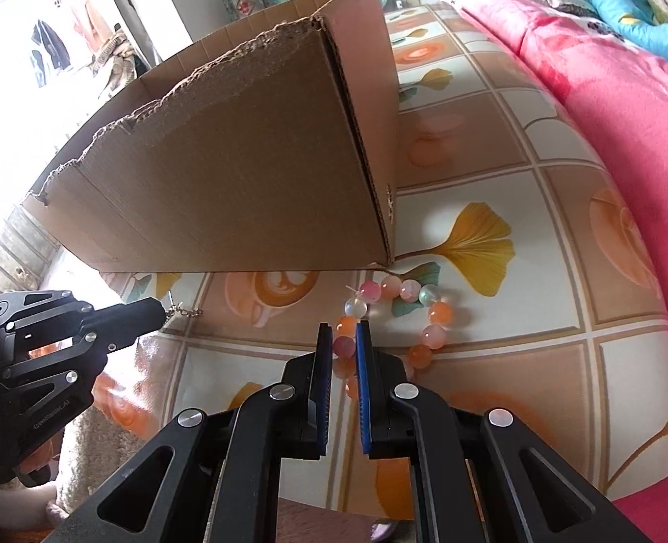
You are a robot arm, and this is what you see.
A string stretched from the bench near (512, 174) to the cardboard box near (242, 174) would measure 5.5 inches.
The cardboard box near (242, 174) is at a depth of 4.1 inches.
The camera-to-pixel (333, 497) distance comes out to 3.8 inches.
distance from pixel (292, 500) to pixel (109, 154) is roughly 6.5 inches
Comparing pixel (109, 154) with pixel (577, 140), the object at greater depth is pixel (577, 140).
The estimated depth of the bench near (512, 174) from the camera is 5.5 inches.
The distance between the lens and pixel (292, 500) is 3.9 inches.
